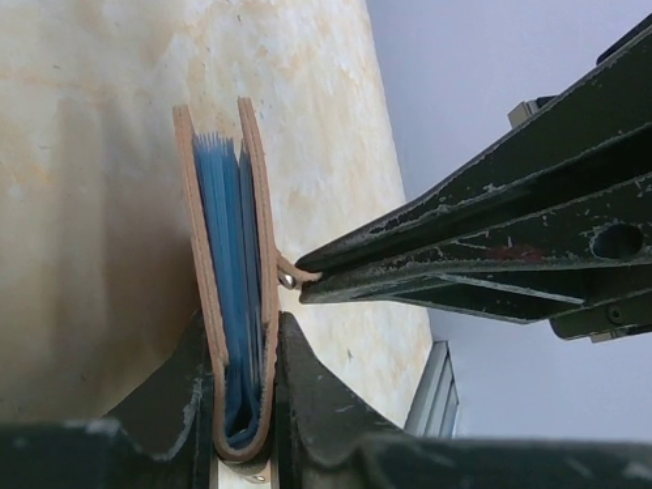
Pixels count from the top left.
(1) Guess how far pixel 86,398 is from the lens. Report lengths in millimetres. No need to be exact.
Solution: 122 mm.
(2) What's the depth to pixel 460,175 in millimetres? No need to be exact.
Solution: 147 mm.
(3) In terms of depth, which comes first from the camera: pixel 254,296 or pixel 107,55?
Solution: Pixel 254,296.
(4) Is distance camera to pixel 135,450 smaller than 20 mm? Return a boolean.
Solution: False
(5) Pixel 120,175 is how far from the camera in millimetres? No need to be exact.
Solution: 147 mm.
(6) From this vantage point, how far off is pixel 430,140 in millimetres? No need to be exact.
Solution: 634 mm.
